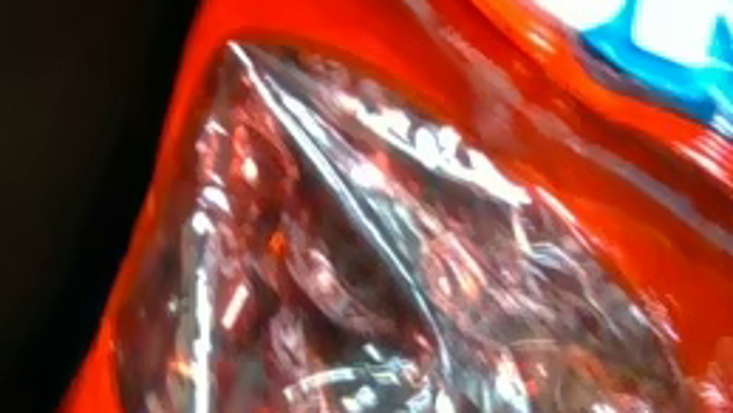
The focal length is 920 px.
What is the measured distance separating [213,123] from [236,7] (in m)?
0.018

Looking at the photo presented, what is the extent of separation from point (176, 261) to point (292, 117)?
0.104 ft

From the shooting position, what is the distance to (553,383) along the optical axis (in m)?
0.123

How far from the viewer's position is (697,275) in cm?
11.4

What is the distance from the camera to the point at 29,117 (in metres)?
0.132

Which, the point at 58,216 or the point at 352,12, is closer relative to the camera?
the point at 352,12

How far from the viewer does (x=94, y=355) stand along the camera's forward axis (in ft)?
0.521

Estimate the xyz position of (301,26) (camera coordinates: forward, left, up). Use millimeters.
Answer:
(131, 10, 26)

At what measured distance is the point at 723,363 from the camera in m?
0.115

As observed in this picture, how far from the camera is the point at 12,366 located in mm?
165

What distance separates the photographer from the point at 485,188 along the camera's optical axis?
12.4 cm

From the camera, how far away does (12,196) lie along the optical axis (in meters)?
0.139

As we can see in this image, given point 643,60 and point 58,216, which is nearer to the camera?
point 643,60

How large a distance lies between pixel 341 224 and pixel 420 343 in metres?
0.020

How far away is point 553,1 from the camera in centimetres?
11.6

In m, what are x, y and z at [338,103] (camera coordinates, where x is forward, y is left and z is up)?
(0.131, 0.004, 0.015)

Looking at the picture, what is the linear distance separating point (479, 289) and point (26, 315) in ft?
0.274

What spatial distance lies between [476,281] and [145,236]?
0.056m

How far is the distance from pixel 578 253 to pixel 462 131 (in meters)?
0.022

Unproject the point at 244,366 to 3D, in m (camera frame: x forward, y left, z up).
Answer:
(0.142, 0.019, -0.025)
